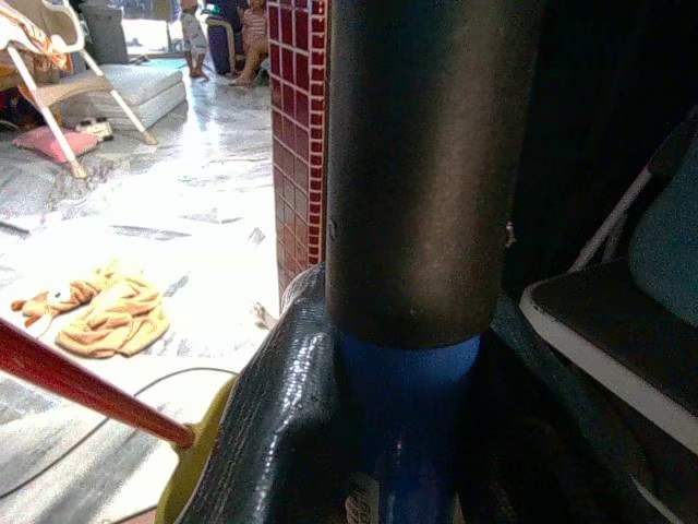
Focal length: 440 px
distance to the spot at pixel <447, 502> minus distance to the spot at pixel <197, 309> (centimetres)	-118.1
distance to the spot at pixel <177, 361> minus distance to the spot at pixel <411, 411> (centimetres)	103.8
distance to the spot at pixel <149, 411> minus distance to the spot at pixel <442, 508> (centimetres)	36.2
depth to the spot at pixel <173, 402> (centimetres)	100.2
